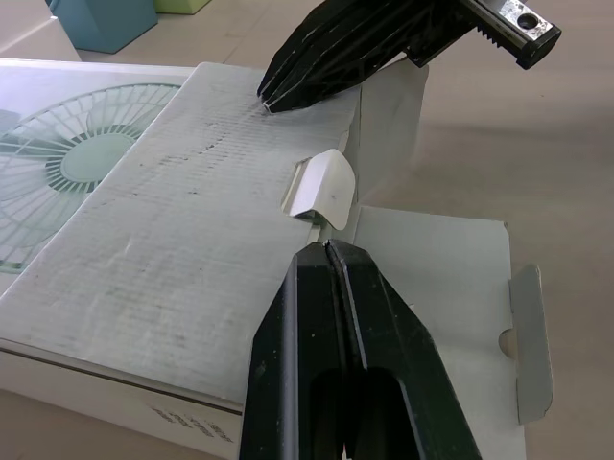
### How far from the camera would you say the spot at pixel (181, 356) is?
Approximately 8.7 centimeters.

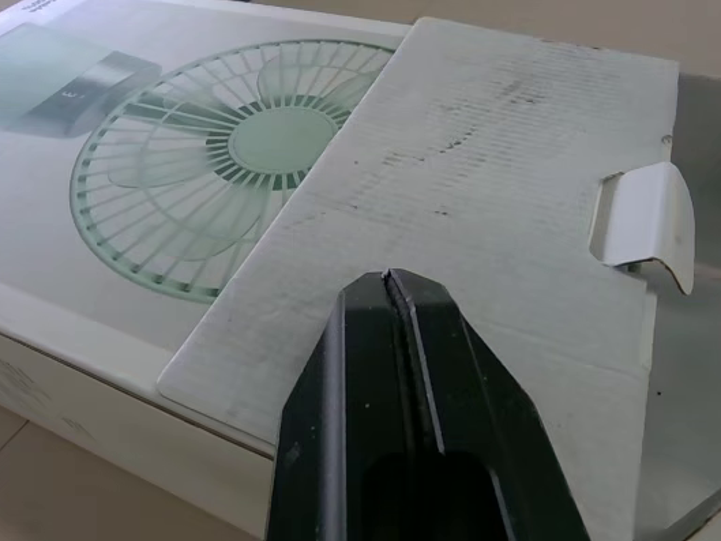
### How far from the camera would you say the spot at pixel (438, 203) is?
Approximately 12.0 centimeters.

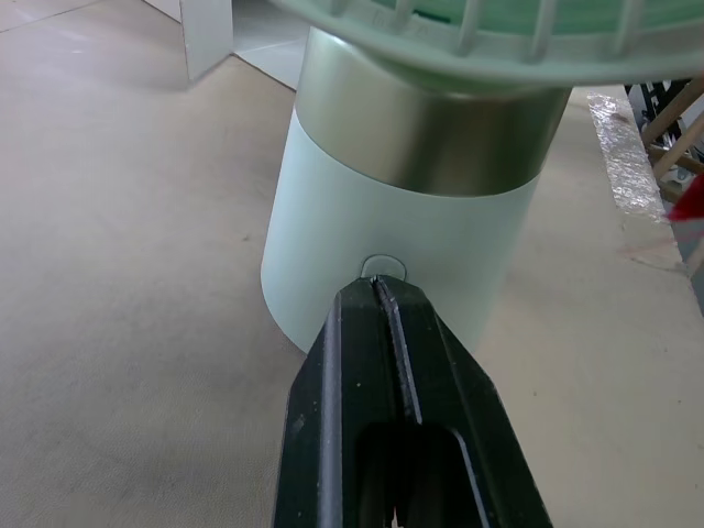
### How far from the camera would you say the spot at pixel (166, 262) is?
Approximately 14.0 centimeters.

